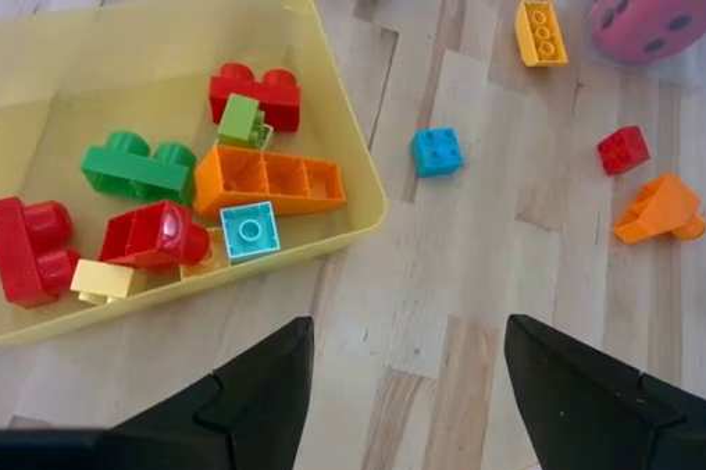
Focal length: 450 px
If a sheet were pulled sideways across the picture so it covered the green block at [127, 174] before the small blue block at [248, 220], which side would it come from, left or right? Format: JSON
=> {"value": "left"}
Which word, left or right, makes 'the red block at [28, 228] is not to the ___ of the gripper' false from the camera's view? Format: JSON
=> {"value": "left"}
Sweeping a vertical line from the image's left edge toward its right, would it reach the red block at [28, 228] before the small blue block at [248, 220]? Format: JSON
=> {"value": "yes"}
